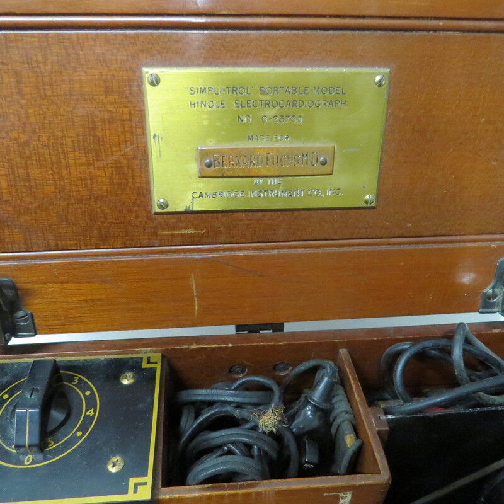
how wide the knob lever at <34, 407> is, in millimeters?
Roughly 13 millimeters
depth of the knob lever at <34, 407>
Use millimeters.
Roughly 287 millimeters
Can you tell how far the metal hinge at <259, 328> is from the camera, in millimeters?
Roughly 348 millimeters
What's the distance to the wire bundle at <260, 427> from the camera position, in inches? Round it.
Roughly 12 inches
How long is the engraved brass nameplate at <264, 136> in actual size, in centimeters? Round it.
Roughly 10 centimeters
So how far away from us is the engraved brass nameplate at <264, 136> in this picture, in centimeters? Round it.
Roughly 30 centimeters
